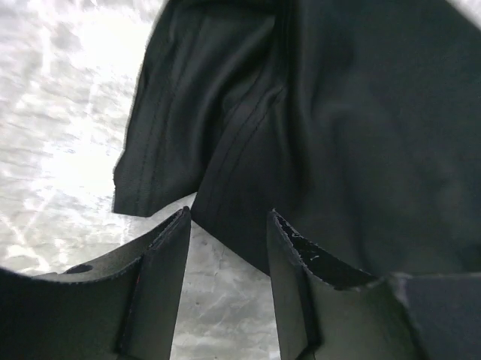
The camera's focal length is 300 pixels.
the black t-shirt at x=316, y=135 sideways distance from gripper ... Right by 5.1 cm
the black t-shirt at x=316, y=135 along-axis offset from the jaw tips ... 5.1 cm
